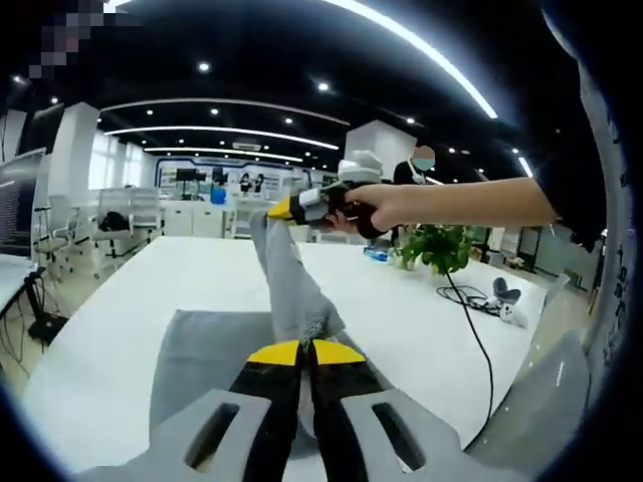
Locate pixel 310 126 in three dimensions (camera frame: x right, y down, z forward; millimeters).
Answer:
(-113, -2821, 4513)

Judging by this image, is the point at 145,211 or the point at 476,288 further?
the point at 145,211

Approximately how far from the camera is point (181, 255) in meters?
0.729

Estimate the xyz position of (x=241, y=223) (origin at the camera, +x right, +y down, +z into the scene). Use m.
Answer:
(-0.985, -0.284, 2.713)

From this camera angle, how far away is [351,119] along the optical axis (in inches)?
145.20

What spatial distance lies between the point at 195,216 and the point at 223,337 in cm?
255.0

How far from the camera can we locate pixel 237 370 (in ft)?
0.925

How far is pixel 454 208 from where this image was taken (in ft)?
0.755

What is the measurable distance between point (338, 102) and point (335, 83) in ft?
1.829

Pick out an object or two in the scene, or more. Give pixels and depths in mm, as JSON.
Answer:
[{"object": "grey towel", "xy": [216, 351], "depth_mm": 308}]

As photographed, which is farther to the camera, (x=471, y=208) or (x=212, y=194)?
(x=212, y=194)

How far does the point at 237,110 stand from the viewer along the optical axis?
371.2cm

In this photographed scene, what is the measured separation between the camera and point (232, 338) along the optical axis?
354 millimetres

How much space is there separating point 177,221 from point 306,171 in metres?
4.184

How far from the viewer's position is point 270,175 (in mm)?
5577

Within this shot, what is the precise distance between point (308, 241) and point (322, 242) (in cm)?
19.3

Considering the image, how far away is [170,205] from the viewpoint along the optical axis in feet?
7.511

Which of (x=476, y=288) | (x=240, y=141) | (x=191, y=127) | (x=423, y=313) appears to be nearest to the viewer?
(x=423, y=313)
